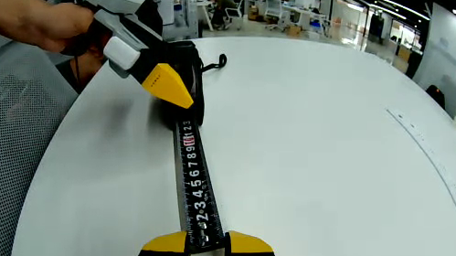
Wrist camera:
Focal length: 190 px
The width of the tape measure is 2.4 cm.
